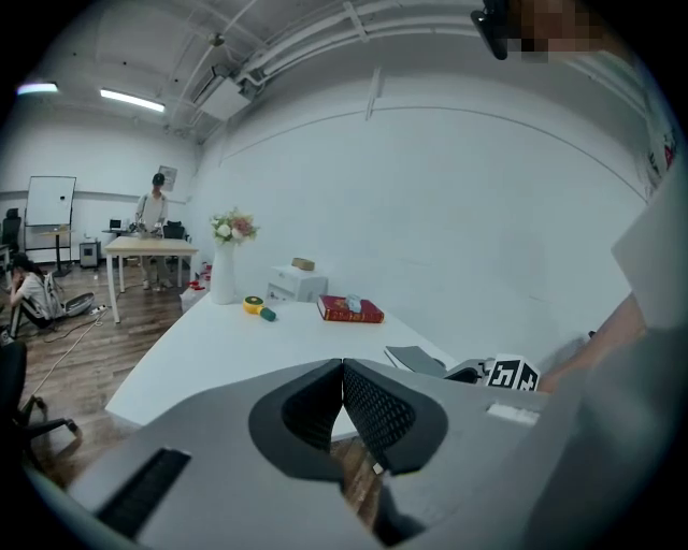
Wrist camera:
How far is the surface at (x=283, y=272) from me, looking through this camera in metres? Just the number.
0.96
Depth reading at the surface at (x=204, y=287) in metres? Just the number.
1.25
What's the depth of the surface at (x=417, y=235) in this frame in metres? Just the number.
0.88
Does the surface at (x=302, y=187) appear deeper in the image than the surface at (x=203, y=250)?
no
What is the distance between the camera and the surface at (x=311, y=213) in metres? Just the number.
1.21
